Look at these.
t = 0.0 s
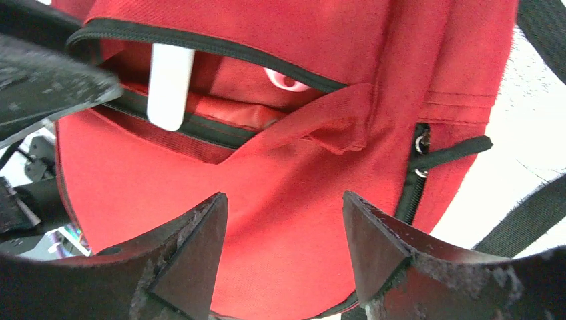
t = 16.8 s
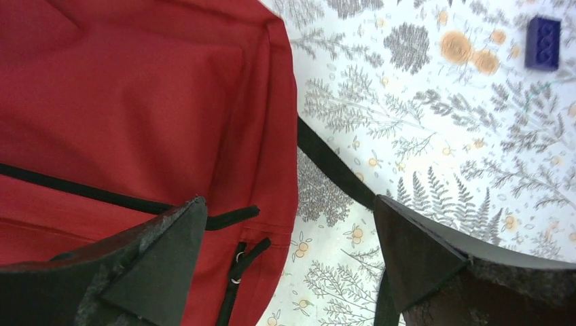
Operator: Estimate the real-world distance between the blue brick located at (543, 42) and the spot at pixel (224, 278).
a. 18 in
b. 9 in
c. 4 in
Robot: a.
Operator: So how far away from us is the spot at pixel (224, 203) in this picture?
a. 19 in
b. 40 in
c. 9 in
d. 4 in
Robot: c.
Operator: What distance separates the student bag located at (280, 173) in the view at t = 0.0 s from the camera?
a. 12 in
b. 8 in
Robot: b.
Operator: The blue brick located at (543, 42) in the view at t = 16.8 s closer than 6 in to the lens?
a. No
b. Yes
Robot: a.
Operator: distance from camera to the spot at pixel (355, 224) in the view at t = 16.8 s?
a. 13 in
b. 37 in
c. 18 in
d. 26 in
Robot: a.
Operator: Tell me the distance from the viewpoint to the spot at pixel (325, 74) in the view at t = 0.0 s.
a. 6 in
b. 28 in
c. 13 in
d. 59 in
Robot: a.
